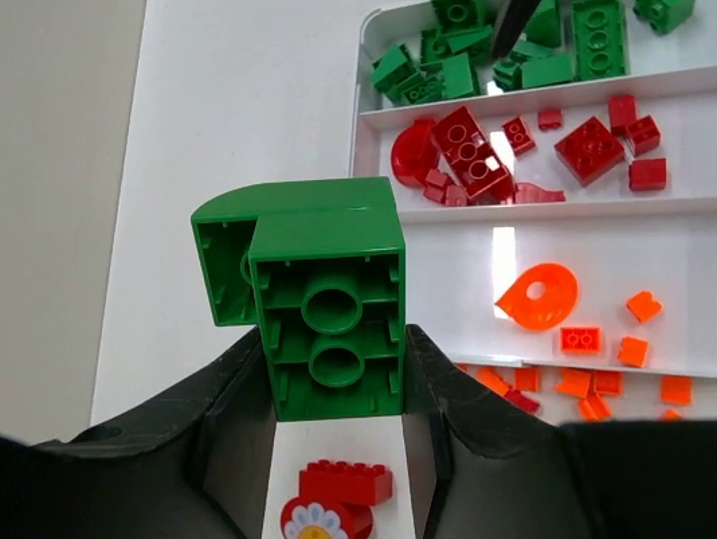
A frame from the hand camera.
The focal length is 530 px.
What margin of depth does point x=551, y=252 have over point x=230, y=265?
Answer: 23.1 centimetres more distance.
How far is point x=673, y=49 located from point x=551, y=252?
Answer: That's roughly 15.5 centimetres.
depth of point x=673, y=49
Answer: Its depth is about 34.8 centimetres.
